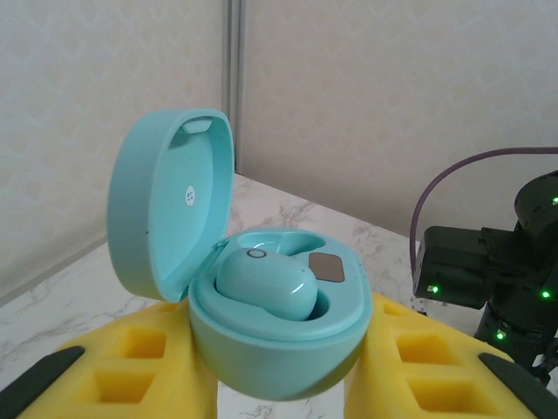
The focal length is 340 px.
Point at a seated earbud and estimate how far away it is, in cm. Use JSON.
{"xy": [266, 284], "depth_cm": 6.6}
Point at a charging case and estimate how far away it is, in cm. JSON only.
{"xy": [279, 349], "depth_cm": 5.8}
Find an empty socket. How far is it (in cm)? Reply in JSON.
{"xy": [321, 305], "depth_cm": 7.2}
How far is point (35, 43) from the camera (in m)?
0.396
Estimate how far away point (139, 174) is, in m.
0.061
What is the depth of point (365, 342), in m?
0.067
